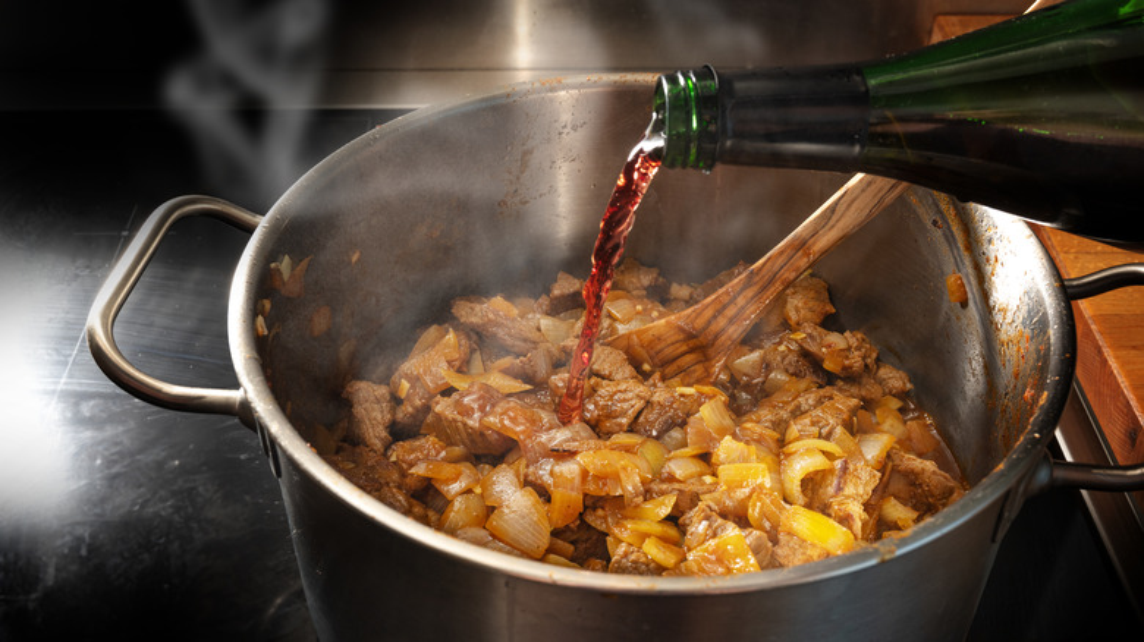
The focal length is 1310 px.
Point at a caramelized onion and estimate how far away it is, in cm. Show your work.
Position in the image: (522, 524)
Edges: (508, 502), (541, 556)
Apparent size = √((541 - 508)² + (556 - 502)²) = 63 px
True size ≈ 1.9 cm
Depth = focal length · true size / apparent size = 1310 · 1.9 / 63 = 39.5 cm
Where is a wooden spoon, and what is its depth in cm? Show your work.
Position in the image: (753, 289)
Edges: (635, 365), (896, 181)
Apparent size = √((896 - 635)² + (365 - 181)²) = 319 px
True size ≈ 11.3 cm
Depth = focal length · true size / apparent size = 1310 · 11.3 / 319 = 46.4 cm
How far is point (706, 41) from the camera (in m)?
0.598
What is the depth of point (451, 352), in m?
0.485
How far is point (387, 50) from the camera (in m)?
0.599
